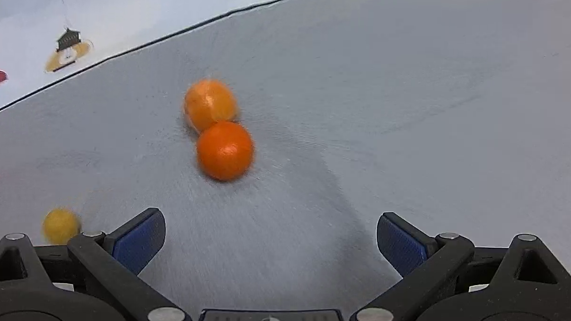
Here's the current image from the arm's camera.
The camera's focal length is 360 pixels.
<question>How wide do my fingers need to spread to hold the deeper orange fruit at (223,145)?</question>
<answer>36 mm</answer>
